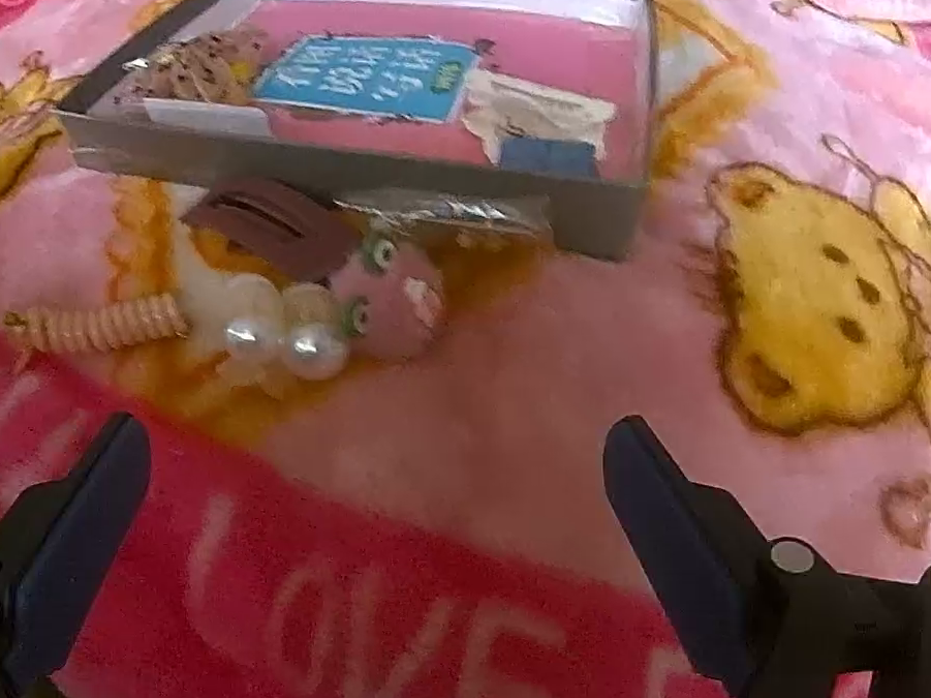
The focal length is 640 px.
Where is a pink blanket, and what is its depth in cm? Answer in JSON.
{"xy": [379, 627], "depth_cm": 15.6}
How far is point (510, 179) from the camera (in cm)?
23.6
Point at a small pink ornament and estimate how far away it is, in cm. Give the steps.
Location: (391, 291)
Endpoints: (351, 345), (427, 256)
Apparent size = √((427 − 351)² + (345 − 256)²) = 117 px
Real size ≈ 4.0 cm
Depth = focal length × real size / apparent size = 640 × 4.0 / 117 = 21.9 cm
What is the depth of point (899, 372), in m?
0.18
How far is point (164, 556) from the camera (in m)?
0.18
